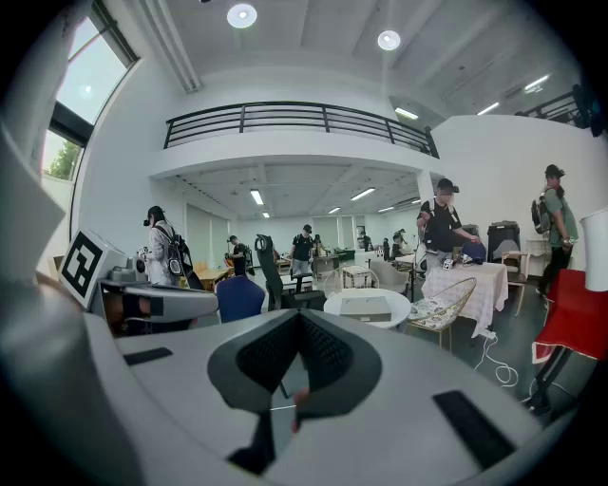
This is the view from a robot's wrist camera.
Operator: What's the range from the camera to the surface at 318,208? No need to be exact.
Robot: Maybe 551 centimetres.
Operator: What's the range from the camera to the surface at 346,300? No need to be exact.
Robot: Maybe 75 centimetres.
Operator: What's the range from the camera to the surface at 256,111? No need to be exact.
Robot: Maybe 203 centimetres.
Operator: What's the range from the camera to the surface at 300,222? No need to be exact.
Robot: Maybe 585 centimetres.
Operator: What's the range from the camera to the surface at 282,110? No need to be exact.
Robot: Maybe 209 centimetres.
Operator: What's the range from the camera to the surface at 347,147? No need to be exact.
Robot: Maybe 211 centimetres.
